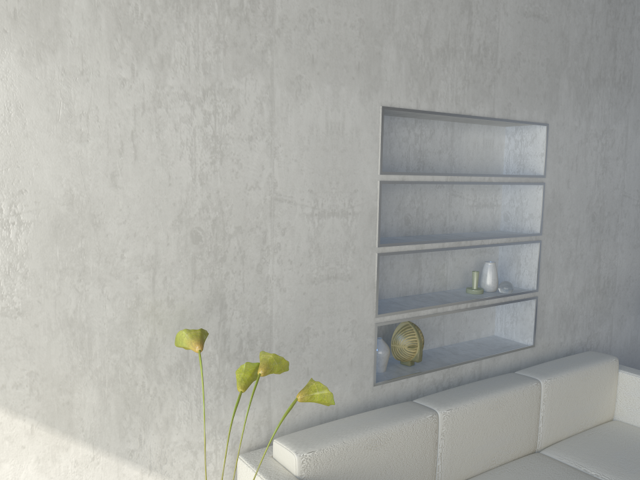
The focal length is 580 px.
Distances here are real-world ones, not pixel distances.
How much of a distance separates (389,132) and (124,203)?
3.74ft

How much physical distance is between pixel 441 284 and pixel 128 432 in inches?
57.1

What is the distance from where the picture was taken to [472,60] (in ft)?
7.23

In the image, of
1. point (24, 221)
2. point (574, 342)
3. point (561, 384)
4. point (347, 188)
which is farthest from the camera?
point (574, 342)

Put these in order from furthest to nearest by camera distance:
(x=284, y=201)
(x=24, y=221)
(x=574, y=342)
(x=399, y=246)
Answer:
(x=574, y=342), (x=399, y=246), (x=284, y=201), (x=24, y=221)

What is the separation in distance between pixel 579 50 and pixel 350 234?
4.80 ft

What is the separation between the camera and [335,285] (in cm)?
195

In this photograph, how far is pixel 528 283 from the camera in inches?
103

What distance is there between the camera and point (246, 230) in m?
1.74

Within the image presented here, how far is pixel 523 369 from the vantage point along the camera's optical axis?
2418 millimetres

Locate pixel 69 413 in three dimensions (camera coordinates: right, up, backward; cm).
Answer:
(-65, -45, -151)

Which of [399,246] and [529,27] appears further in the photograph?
[529,27]

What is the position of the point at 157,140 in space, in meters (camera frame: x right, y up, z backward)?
(-0.43, 0.26, -1.57)

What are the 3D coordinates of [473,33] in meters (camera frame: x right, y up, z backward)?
(0.58, 0.78, -2.19)

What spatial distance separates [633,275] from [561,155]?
92cm

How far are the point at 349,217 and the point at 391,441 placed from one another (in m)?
0.73

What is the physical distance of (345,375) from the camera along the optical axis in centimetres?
202

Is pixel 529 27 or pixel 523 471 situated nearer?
pixel 523 471

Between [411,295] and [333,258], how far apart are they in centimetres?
64

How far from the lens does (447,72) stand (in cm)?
214

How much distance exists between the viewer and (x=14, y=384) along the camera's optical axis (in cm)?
143

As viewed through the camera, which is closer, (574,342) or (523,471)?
(523,471)

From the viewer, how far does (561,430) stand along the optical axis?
2.38 meters
